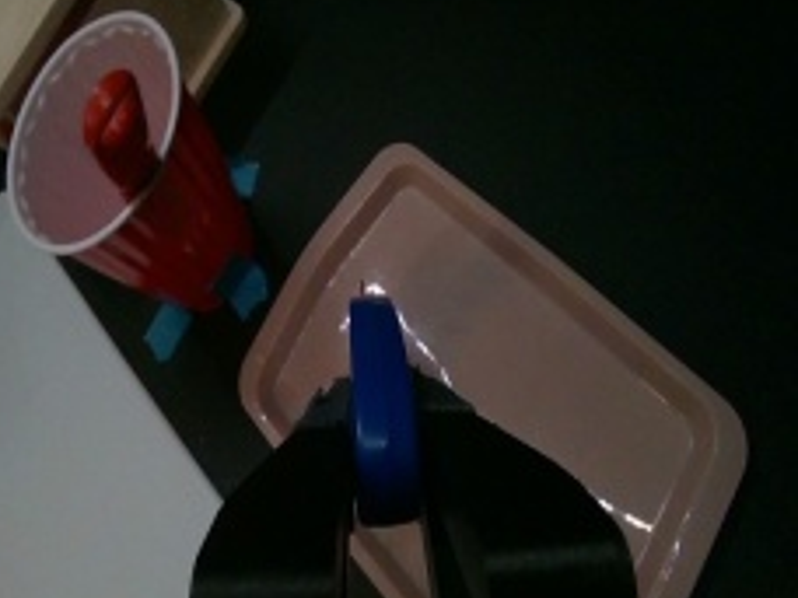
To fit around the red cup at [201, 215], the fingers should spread 10.0 centimetres.
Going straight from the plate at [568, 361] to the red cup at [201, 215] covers 18.9 centimetres.
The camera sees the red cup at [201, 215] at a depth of 28.1 centimetres.
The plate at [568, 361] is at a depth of 25.8 centimetres.
